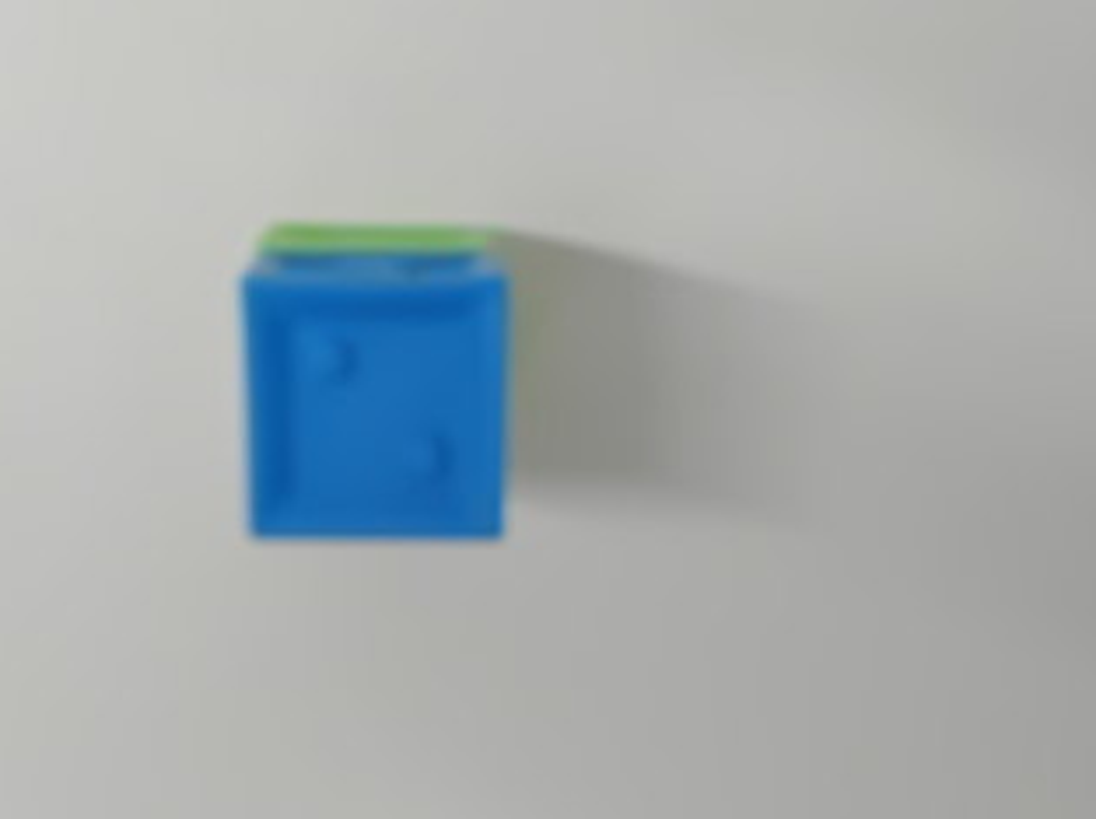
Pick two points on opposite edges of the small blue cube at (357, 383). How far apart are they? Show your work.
Actual size ≈ 5.1 cm
Endpoints: (250, 383), (505, 383)
Size in the image = 505 - 250 = 255 px
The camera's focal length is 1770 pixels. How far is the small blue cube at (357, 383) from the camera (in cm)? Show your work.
Depth = focal length × actual size / size in the image = 1770 × 5.1 / 255 = 35.4 cm
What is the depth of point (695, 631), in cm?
47.2
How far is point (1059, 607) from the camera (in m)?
0.469
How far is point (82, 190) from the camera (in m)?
0.441
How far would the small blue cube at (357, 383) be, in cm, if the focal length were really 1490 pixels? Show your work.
Depth = focal length × actual size / size in the image = 1490 × 5.1 / 255 = 29.8 cm
